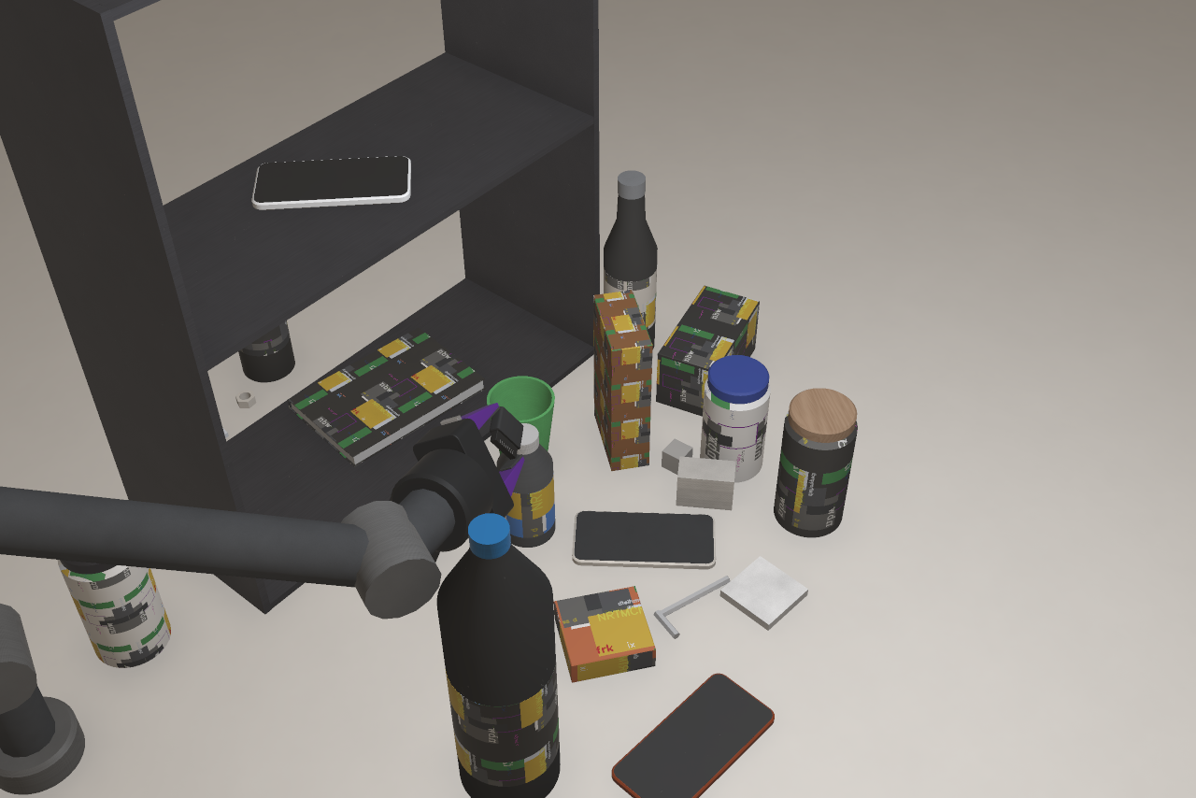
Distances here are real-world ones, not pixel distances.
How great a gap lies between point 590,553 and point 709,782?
0.908 ft

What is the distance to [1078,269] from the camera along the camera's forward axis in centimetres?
169.9

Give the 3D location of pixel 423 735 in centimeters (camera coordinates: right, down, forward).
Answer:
(-15.5, 30.0, 120.6)

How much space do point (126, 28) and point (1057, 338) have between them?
151.2 centimetres

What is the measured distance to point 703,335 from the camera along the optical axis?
1.495m

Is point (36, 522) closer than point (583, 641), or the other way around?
point (36, 522)

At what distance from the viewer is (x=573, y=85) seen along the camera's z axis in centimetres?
136.5

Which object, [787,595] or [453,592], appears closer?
[453,592]

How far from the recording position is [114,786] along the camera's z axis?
3.840 feet

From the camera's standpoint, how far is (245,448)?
146.1 centimetres

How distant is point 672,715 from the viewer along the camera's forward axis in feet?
3.973

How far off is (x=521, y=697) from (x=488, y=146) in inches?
22.05

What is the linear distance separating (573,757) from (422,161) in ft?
1.896

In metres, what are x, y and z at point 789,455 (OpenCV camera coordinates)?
(0.185, 0.055, 1.312)

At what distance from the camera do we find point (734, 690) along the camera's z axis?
4.037ft

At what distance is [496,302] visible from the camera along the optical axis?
164.4 cm
